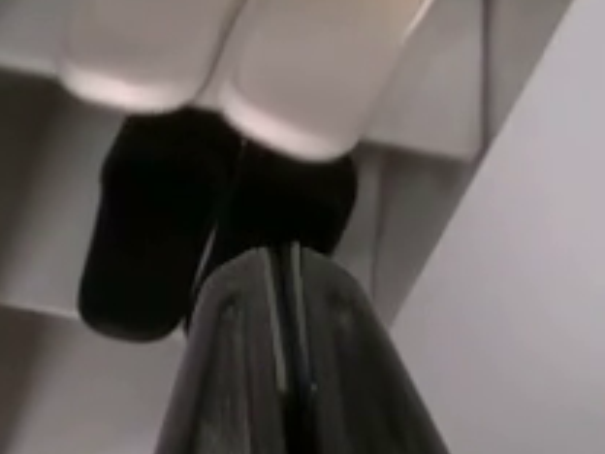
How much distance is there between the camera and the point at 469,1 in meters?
0.548

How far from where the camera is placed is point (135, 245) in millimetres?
683

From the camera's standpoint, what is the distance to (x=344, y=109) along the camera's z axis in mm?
478

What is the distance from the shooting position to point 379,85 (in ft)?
1.605

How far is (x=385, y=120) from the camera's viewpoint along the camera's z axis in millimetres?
491

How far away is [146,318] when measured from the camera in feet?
2.137

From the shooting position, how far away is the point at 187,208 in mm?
704
